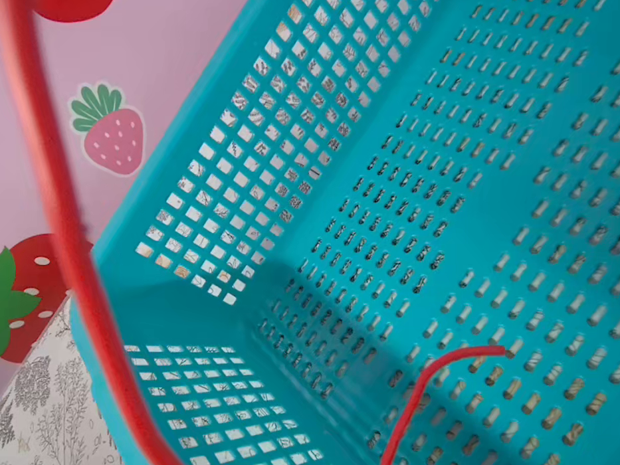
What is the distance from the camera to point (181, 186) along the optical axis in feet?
0.827

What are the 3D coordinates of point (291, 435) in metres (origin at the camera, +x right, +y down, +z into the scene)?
(-0.010, 0.097, 0.221)

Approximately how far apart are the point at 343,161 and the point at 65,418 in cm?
31.2

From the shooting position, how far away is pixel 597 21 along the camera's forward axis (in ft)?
0.846

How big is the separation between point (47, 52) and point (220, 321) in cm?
27.9

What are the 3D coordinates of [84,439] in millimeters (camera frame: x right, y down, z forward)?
(-187, 160, 340)

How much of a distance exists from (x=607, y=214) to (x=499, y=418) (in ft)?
0.328

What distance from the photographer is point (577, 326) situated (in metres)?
0.208

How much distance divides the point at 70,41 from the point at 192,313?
272 mm

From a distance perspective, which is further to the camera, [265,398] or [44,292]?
[44,292]

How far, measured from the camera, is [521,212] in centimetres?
23.9

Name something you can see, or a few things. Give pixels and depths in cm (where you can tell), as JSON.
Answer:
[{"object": "teal basket", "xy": [323, 56], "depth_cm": 27.3}, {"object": "single red cable", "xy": [60, 213]}]

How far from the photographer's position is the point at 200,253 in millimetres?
267

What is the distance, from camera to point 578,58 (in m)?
0.257

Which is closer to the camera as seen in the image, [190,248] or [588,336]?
[588,336]

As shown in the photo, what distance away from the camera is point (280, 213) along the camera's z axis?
29.0 cm

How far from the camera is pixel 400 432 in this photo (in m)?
0.218

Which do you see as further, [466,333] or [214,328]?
[214,328]
